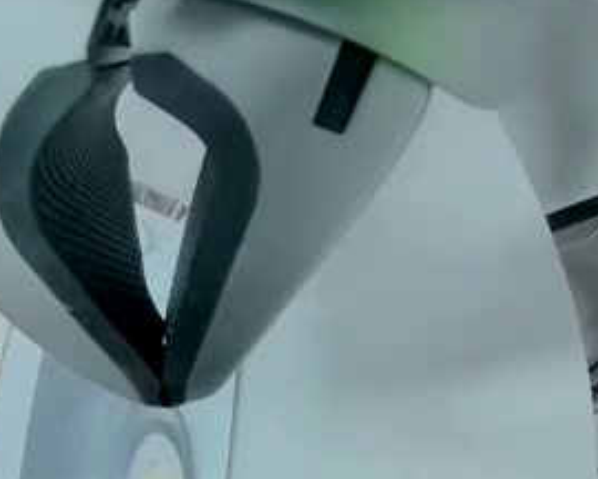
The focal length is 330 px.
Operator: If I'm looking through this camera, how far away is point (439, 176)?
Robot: Depth: 30.0 cm.
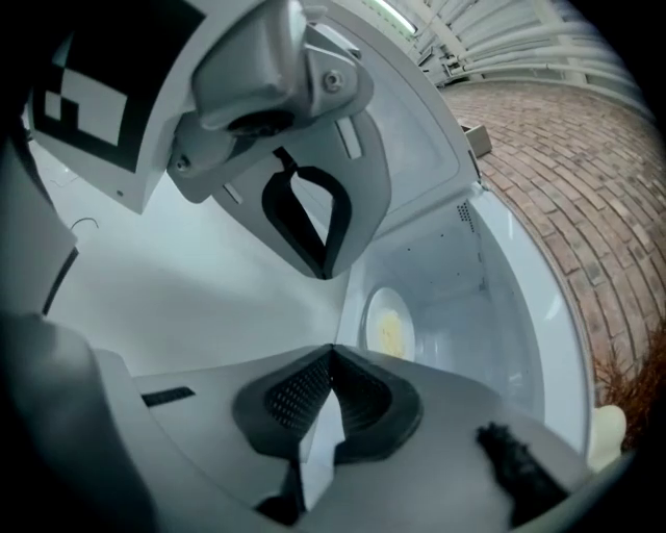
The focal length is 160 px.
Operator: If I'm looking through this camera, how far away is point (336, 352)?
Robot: Depth: 8.2 cm.
